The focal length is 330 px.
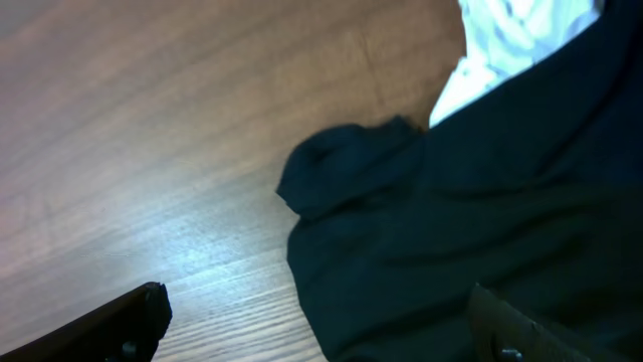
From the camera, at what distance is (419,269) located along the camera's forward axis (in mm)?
244

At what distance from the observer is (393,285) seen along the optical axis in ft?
0.813

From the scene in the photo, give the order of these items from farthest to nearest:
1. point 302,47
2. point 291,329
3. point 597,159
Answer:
point 302,47 > point 291,329 > point 597,159

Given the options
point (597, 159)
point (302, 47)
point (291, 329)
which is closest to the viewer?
point (597, 159)

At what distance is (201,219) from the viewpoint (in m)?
0.338

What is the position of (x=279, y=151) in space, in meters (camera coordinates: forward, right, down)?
(0.325, -0.039, -0.028)

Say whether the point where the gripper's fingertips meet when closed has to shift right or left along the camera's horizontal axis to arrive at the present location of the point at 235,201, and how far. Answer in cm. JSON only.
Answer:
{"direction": "left", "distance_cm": 8.4}

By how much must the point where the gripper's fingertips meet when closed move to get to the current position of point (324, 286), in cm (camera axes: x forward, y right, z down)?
(16.9, 0.5, 5.1)

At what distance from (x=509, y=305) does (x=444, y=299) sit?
175 millimetres

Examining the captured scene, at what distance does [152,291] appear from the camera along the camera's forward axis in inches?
3.43

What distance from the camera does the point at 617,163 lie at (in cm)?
21.5

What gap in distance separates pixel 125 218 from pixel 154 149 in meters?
0.086

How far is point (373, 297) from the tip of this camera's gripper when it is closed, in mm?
171

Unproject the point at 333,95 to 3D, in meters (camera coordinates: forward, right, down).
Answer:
(0.319, 0.014, -0.083)

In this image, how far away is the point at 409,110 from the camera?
0.292 metres

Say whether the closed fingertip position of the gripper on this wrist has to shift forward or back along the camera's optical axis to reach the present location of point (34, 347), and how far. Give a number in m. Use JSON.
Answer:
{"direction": "back", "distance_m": 0.038}

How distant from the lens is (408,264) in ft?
0.810

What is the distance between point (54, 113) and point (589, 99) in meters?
0.597

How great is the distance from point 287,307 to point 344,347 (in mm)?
63

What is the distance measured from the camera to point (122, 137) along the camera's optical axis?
0.398 metres

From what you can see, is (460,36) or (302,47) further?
(302,47)

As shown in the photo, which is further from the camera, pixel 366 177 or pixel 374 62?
pixel 374 62

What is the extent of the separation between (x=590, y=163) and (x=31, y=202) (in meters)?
0.605

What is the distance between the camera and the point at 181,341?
31.9 centimetres

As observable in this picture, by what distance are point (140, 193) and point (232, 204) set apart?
0.410 feet

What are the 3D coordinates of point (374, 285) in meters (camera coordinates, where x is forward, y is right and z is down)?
(0.252, 0.043, 0.081)

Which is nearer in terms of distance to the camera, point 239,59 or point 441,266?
point 441,266
